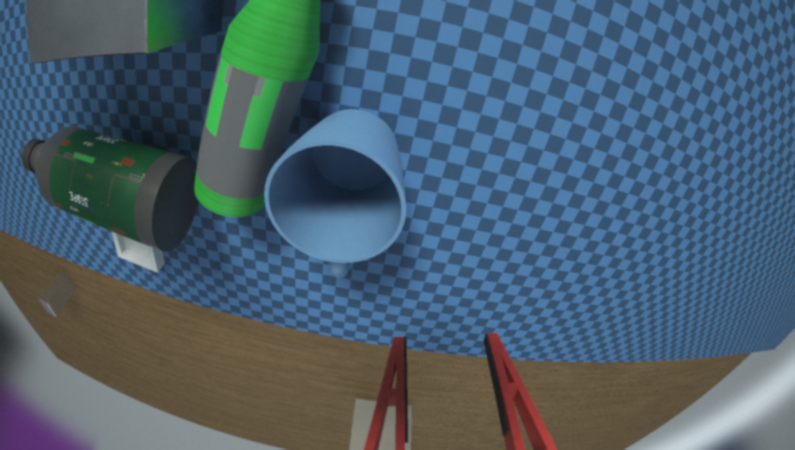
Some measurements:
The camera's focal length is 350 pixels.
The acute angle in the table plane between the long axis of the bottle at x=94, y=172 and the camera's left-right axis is 18 deg.
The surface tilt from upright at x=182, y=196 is 0 deg.
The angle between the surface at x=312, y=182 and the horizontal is 83 deg.
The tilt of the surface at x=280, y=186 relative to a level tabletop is 86 deg.
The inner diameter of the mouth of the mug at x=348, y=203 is 2.6 inches.
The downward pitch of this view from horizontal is 54 deg.
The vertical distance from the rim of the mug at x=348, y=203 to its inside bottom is 2.5 inches.
